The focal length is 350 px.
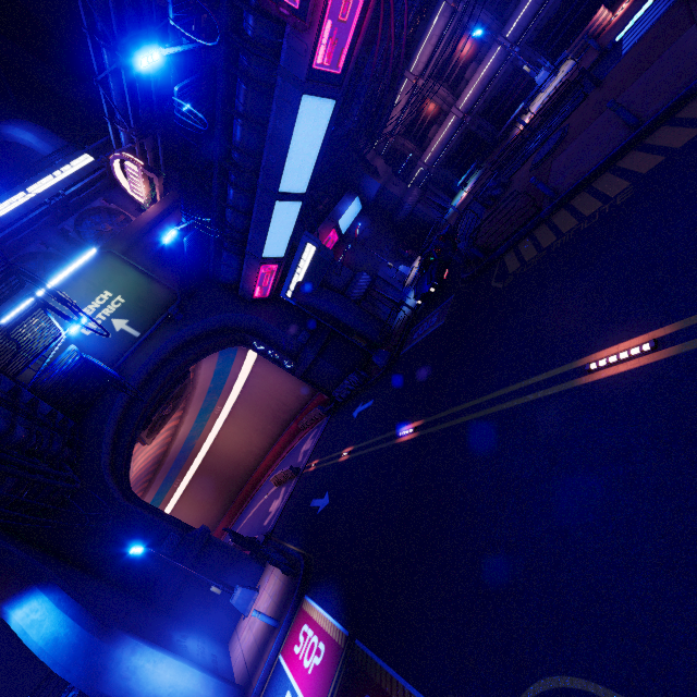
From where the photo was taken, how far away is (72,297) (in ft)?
65.6

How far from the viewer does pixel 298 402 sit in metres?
34.3

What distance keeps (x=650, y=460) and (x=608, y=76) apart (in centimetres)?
1727

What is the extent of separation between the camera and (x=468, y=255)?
52.5 ft

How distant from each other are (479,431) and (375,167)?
1136 inches

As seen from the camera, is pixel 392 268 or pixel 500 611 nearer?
pixel 500 611

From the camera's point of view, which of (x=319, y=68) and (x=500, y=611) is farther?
(x=319, y=68)

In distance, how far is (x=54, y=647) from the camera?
1090cm

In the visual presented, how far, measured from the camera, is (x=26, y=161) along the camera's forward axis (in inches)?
1238

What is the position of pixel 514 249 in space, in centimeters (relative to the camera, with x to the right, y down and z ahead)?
(636, -378, 1335)

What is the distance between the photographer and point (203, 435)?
137 feet

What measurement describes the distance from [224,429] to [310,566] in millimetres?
30751

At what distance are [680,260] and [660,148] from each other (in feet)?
15.0

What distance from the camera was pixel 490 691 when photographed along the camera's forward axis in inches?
195

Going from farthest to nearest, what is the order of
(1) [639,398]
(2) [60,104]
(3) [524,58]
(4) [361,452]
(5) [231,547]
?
(2) [60,104], (3) [524,58], (5) [231,547], (4) [361,452], (1) [639,398]

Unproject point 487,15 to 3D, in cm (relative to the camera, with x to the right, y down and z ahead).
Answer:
(936, -2242, 2348)

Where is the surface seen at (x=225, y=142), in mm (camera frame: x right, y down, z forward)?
(-5254, -8850, 14945)

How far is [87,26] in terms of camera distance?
1853cm

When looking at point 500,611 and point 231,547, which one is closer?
point 500,611

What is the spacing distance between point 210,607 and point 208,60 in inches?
925

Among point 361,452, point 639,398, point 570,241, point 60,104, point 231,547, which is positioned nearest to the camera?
point 639,398

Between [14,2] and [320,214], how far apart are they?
1565 inches

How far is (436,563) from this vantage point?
24.4ft
